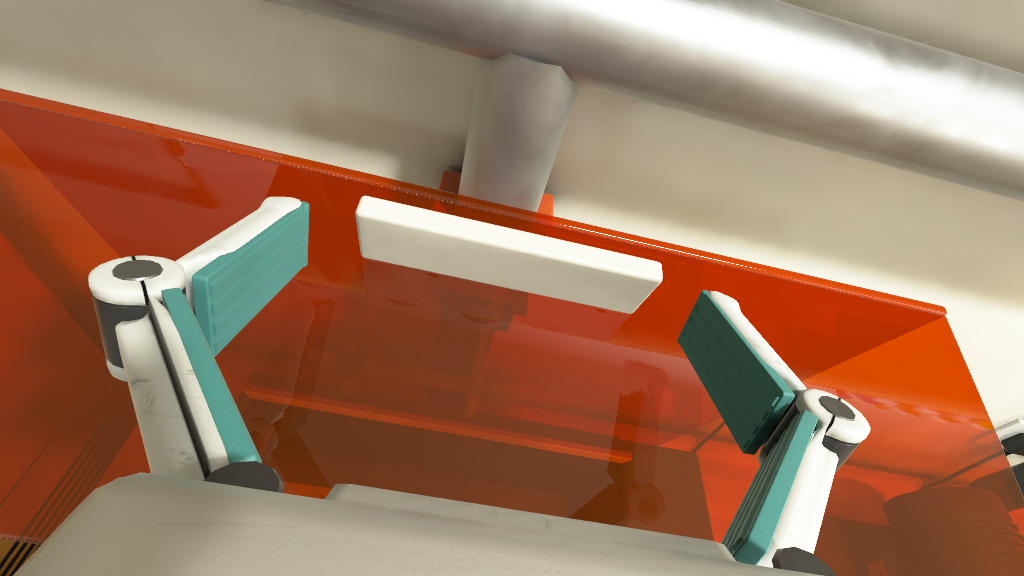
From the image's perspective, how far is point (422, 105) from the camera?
1.469 feet

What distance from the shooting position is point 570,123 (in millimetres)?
449

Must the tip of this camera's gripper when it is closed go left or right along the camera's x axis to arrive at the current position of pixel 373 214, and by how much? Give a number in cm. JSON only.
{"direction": "left", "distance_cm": 4.9}

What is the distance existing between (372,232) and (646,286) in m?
0.109

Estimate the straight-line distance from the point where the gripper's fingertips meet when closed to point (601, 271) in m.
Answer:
0.037

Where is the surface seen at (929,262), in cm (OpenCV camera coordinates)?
(48.8, -3.0, 53.9)

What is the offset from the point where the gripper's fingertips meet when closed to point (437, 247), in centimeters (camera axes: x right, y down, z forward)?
(-2.7, -1.1, 0.6)

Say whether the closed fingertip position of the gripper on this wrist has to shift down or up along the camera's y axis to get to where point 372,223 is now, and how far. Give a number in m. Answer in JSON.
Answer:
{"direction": "up", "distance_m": 0.019}

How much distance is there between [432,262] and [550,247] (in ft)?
0.160

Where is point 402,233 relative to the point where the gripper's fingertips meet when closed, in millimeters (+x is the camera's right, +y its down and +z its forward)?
(-40, -16, 1)

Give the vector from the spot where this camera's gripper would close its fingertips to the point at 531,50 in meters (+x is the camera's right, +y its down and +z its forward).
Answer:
(0.014, -0.148, 0.123)

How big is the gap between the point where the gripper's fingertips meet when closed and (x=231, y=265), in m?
0.089

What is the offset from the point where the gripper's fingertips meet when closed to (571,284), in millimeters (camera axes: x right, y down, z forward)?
(26, 3, 17)

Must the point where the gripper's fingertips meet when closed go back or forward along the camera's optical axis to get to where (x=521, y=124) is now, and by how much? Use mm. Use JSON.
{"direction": "forward", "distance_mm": 160}

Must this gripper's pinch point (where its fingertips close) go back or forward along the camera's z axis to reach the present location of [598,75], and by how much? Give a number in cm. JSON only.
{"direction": "forward", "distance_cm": 13.3}

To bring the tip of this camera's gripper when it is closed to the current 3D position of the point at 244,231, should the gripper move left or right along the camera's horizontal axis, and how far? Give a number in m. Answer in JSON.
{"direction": "left", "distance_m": 0.073}

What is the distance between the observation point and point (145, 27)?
0.415 metres

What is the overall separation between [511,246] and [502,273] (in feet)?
0.059

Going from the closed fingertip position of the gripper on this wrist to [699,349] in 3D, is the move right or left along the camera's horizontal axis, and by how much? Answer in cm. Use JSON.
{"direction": "right", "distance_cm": 6.9}

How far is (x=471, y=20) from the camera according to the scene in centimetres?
28.4
